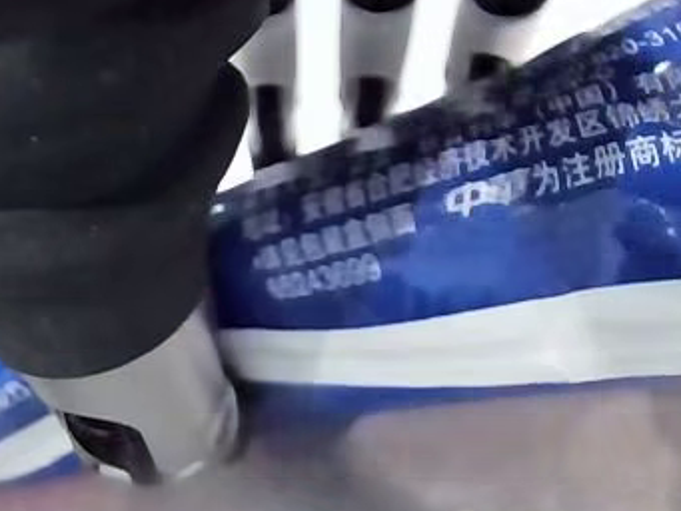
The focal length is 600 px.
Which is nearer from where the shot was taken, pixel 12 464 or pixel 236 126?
pixel 236 126

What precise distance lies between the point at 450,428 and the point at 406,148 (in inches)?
2.08

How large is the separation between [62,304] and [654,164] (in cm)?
8.0

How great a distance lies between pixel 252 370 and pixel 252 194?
0.03m

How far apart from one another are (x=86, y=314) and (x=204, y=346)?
29 mm

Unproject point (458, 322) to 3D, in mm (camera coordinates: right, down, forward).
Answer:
(20, 11, 103)

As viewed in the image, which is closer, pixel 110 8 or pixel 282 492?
pixel 110 8

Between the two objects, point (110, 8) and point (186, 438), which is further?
point (186, 438)

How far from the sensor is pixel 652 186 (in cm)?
8.7

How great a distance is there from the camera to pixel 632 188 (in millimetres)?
87

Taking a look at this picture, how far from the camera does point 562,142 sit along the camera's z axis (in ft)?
0.29

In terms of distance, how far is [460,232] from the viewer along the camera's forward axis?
0.10 meters

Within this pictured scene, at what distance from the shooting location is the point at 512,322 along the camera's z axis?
102 mm

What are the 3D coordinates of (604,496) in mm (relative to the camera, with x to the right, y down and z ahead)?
(41, 38, 99)

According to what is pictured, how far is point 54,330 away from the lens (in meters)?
0.07

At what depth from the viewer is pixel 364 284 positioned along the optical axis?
104 mm

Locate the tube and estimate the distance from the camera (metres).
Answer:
(606,192), 0.088 metres

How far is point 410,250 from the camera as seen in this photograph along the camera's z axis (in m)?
0.10
